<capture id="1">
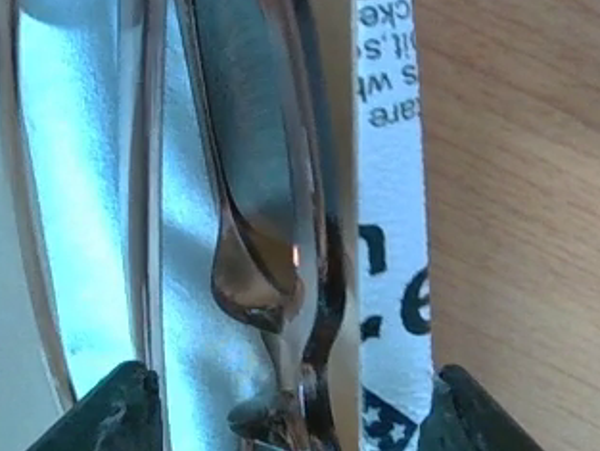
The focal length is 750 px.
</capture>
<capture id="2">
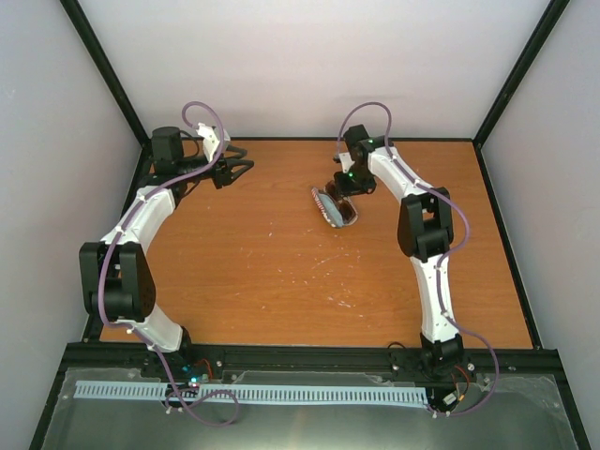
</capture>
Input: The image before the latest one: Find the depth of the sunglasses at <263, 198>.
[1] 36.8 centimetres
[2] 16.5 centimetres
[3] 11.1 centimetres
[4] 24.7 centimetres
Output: [3] 11.1 centimetres
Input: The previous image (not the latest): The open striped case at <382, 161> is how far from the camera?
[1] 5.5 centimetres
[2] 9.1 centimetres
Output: [2] 9.1 centimetres
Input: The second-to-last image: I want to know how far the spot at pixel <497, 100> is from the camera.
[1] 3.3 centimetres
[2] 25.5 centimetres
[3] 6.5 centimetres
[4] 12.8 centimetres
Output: [4] 12.8 centimetres
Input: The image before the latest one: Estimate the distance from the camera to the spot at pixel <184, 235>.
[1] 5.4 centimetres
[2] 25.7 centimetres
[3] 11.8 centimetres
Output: [3] 11.8 centimetres
